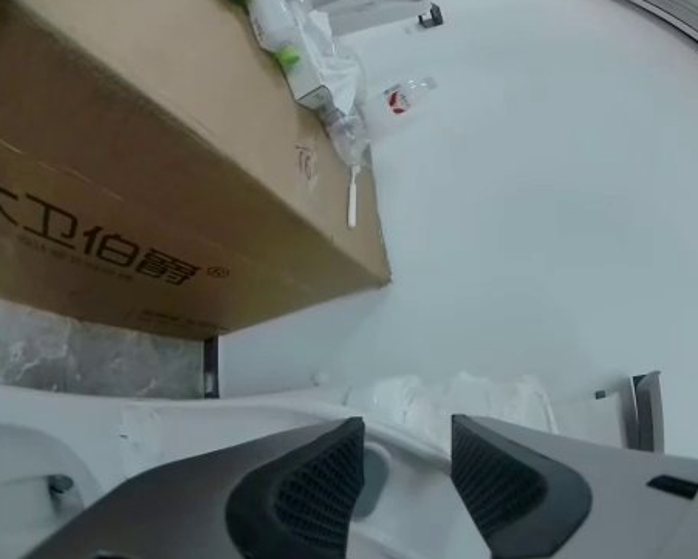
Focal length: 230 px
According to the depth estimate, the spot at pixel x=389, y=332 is 41 cm from the camera.
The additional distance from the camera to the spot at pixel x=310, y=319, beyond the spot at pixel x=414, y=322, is 12 cm.
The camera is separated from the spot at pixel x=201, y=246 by 27 cm.
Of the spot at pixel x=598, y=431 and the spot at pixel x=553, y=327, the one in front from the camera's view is the spot at pixel x=598, y=431.
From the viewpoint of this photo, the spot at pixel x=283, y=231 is 26 cm away.
